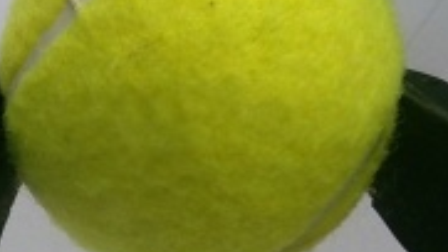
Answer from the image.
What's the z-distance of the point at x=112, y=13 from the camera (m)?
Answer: 0.076 m or so.
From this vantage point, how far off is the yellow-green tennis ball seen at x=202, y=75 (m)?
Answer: It's roughly 0.075 m from the lens.
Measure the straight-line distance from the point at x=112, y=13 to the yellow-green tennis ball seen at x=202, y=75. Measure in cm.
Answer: It comes to 1.5 cm.
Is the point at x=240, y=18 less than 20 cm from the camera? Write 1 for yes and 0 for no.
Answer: 1
